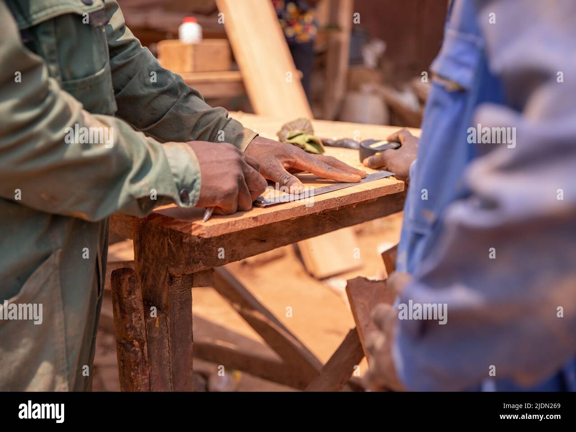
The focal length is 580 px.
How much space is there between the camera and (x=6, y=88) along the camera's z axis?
3.59 ft

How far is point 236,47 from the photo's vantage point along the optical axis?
4568 millimetres

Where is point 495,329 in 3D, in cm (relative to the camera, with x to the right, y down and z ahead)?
(31, 17, 86)

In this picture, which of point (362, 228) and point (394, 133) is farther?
point (362, 228)

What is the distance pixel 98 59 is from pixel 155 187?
0.33m

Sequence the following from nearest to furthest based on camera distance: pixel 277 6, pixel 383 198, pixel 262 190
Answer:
pixel 262 190 → pixel 383 198 → pixel 277 6

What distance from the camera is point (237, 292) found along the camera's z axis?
121 inches

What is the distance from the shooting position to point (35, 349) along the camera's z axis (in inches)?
50.2

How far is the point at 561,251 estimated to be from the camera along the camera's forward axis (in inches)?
31.4

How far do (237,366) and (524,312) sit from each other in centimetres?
230

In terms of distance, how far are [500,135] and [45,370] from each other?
1.06 meters

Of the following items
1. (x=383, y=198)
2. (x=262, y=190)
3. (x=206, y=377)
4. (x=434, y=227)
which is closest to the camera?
(x=434, y=227)

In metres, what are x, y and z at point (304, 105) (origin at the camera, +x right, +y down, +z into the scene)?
(0.14, -0.89, 4.68)

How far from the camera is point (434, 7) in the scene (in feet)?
30.8

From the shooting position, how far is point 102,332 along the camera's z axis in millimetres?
3484

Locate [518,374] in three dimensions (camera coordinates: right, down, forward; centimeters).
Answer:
(35, 24, 88)

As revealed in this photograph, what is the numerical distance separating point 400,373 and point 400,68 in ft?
30.4

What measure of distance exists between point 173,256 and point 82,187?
432 mm

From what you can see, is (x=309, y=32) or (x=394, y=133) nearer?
(x=394, y=133)

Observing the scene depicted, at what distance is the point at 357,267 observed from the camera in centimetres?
485

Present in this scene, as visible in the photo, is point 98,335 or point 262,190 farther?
point 98,335

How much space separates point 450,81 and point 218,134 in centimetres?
96

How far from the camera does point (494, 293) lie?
837 millimetres
